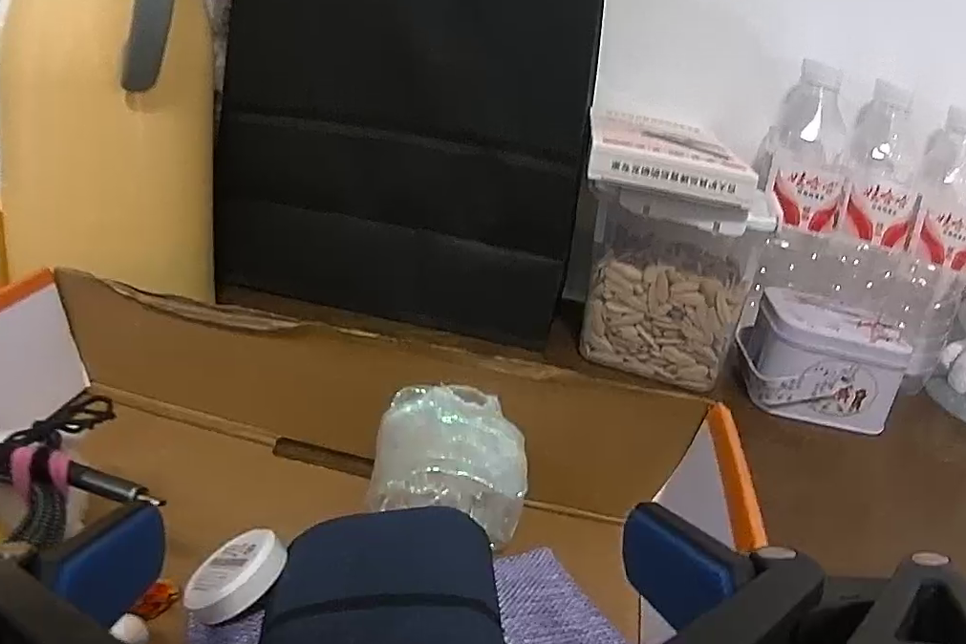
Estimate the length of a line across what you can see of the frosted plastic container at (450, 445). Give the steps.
True span ≈ 6.0 cm
Edge pixels: (377, 435), (525, 481)
Span in pixels = sqrt((525 - 377)^2 + (481 - 435)^2) = 155 px
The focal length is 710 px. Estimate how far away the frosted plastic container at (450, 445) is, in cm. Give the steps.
Depth = focal length * true span / span in pixels = 710 * 6.0 / 155 = 27.5 cm
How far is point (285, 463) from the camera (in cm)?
32.7
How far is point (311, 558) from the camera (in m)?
0.221
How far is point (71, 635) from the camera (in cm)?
6.6
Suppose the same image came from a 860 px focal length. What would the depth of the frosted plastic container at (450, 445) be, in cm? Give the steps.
Depth = focal length * true span / span in pixels = 860 * 6.0 / 155 = 33.3 cm
